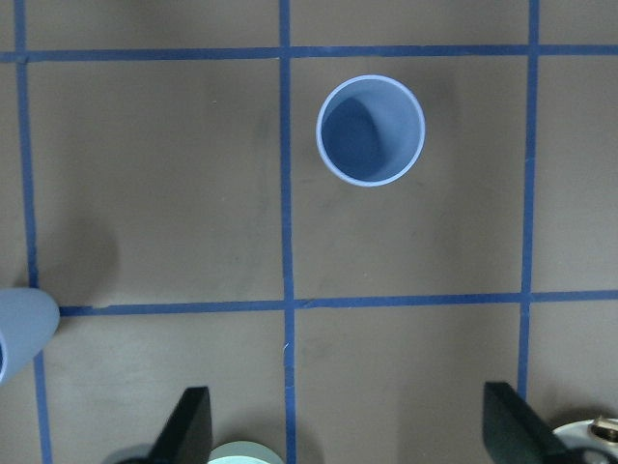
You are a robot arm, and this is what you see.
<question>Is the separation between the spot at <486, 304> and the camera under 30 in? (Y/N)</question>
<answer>Y</answer>
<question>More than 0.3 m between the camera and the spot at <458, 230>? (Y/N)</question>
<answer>Y</answer>
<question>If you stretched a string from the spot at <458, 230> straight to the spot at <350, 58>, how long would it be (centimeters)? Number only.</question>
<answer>19.3</answer>
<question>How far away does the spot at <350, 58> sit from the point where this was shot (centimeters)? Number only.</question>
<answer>41.4</answer>
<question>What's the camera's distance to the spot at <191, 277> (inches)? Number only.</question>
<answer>17.1</answer>
